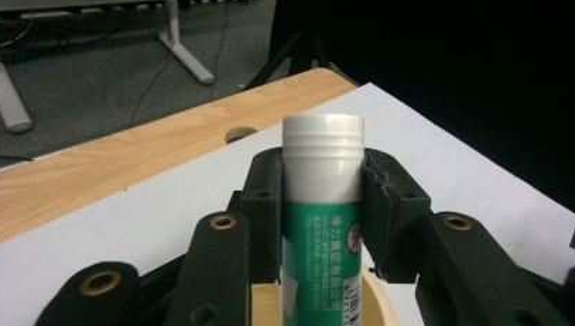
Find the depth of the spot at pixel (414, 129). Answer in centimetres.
Approximately 44.6cm.
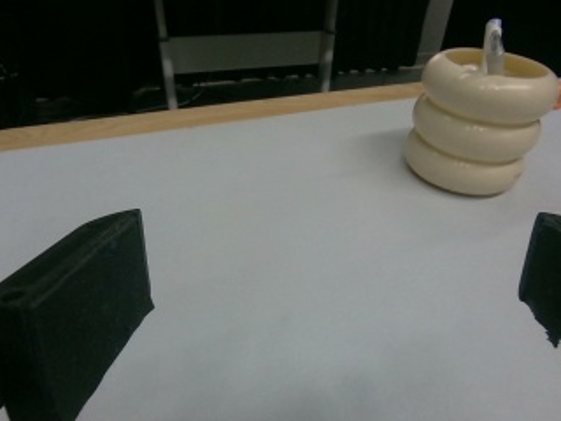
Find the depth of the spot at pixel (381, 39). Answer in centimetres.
Approximately 241.9cm.
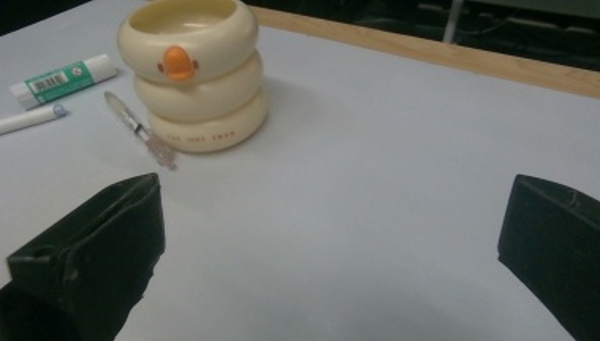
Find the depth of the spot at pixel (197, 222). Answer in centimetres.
Approximately 23.9cm.
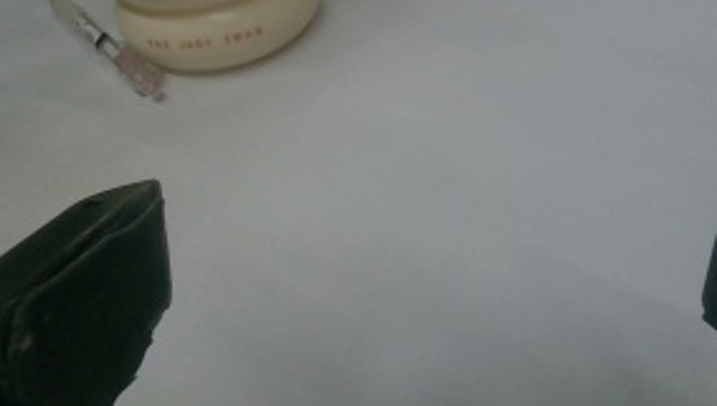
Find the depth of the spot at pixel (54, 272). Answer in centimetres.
Approximately 6.3cm.
